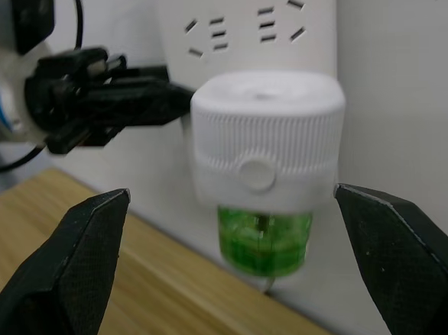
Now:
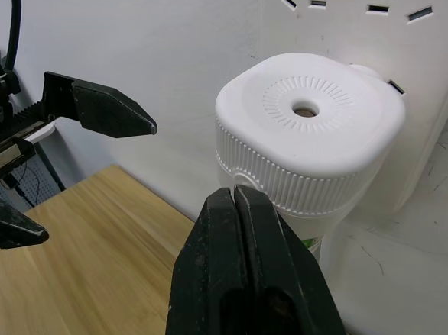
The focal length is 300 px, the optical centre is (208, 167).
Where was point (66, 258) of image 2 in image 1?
[8, 255]
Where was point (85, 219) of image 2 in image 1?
[25, 219]
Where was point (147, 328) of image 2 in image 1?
hidden
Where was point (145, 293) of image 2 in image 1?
hidden
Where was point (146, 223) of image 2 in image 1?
hidden
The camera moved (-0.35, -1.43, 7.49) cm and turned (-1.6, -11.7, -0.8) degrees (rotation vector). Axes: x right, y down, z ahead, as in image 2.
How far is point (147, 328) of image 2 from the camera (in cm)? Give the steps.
Same point in image 1: hidden, so can't triangulate
Depth ≈ 32.5 cm
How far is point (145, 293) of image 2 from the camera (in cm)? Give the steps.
Same point in image 1: hidden, so can't triangulate
Depth ≈ 35.8 cm
